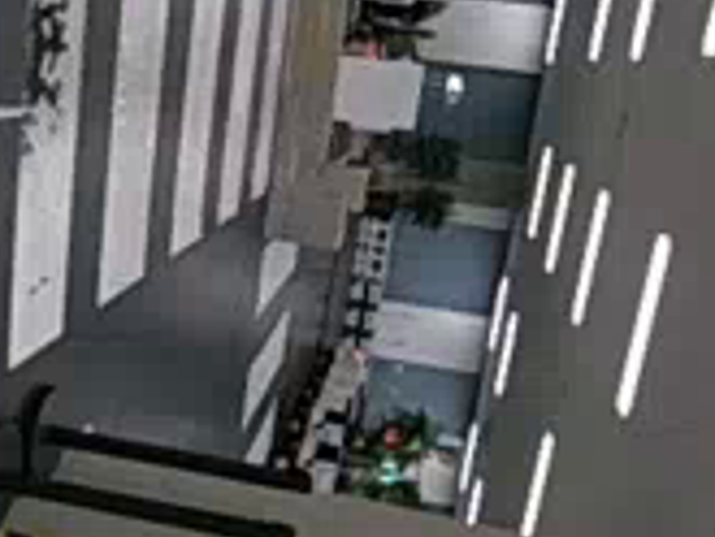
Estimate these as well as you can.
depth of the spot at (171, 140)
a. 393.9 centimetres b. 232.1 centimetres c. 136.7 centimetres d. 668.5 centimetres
a
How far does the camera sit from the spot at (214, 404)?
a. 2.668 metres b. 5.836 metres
b
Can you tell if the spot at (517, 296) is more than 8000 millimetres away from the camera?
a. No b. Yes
b
